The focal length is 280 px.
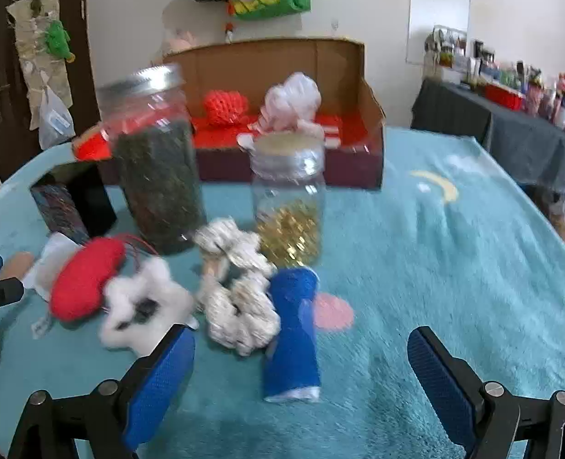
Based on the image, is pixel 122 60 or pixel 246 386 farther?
pixel 122 60

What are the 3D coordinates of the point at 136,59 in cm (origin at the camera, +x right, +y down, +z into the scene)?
(-81.7, -95.3, 121.5)

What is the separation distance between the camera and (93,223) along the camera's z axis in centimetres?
20.4

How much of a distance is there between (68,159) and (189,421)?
0.555m

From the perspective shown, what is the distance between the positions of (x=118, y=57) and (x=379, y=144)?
5.589 ft

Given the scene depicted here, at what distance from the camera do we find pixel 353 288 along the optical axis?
164mm

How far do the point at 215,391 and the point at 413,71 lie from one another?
55.56 inches

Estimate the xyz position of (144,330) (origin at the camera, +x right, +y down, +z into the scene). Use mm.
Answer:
(-75, 52, 131)

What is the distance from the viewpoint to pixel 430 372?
80 mm

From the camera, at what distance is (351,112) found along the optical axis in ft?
1.431

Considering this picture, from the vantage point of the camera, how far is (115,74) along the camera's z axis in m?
1.275

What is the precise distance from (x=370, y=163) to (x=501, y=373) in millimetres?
192

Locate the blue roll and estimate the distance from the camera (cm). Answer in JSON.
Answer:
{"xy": [292, 325], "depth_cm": 12.7}

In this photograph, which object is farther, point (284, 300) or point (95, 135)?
point (95, 135)

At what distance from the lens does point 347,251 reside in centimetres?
19.2

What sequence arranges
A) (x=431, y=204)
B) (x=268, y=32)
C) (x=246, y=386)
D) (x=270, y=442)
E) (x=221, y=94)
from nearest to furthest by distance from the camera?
(x=270, y=442), (x=246, y=386), (x=431, y=204), (x=221, y=94), (x=268, y=32)

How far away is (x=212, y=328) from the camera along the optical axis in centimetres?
12.6

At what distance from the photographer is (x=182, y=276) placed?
0.586ft
